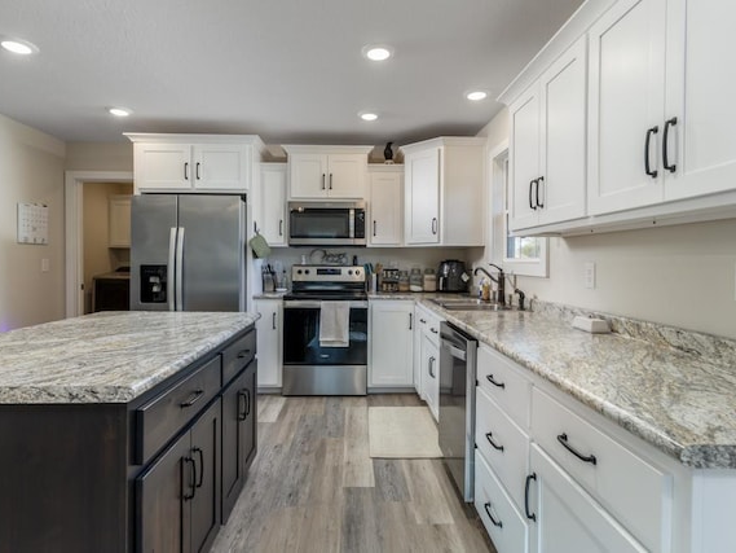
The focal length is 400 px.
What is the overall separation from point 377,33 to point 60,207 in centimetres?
384

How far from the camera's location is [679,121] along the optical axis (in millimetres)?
1099

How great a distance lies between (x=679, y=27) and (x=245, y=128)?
330 cm

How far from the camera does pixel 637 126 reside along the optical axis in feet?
4.17

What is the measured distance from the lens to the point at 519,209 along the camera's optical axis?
86.8 inches

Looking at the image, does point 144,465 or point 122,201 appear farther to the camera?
point 122,201

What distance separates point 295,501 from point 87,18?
2.68 m

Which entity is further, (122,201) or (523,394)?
(122,201)

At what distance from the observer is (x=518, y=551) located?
138 centimetres

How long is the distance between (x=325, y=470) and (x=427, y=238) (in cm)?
217

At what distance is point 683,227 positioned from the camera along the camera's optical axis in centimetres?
148

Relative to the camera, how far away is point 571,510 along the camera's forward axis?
107 centimetres

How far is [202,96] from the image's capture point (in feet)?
9.54

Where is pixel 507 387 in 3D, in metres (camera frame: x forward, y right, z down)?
(1.51, 0.53, 0.42)

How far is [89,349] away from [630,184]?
1.90 m

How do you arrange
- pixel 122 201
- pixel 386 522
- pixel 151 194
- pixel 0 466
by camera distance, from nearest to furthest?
pixel 0 466, pixel 386 522, pixel 151 194, pixel 122 201

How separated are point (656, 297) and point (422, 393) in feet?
7.04

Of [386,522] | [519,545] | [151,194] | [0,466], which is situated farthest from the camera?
[151,194]

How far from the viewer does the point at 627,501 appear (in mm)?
843

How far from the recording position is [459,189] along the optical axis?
358 centimetres

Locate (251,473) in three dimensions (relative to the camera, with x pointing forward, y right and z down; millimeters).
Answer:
(2307, -680, 1147)

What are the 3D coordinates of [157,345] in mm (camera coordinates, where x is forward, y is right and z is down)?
(1427, -763, 248)

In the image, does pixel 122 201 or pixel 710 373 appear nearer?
pixel 710 373
